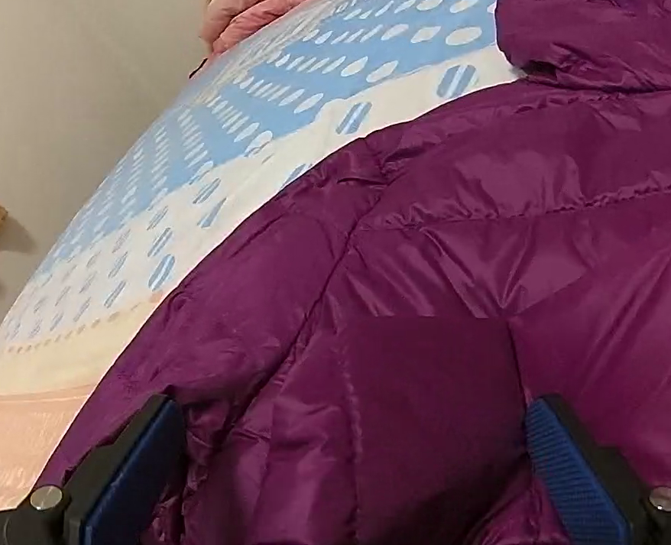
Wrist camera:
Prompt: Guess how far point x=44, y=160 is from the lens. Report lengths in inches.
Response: Point x=44, y=160 sits about 61.4 in away.

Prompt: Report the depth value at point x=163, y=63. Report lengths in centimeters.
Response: 188.4 cm from the camera.

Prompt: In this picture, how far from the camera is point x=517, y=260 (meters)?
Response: Approximately 0.121 m.

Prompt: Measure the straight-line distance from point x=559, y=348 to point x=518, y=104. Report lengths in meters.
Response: About 0.114 m.

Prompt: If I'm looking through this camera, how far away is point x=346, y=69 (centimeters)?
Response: It's 41.1 cm away.

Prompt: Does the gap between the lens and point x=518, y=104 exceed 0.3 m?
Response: no

